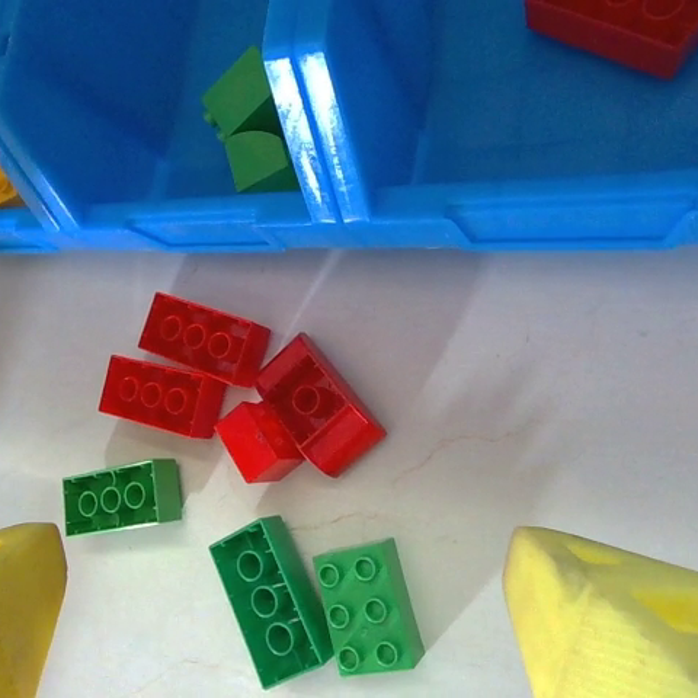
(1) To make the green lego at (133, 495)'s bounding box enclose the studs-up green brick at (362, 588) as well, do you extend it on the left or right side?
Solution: right
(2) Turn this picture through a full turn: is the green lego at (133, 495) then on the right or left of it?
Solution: left
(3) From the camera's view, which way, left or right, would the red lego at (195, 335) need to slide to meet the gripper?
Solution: right
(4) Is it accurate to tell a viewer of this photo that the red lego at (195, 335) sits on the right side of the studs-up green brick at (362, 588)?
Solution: no
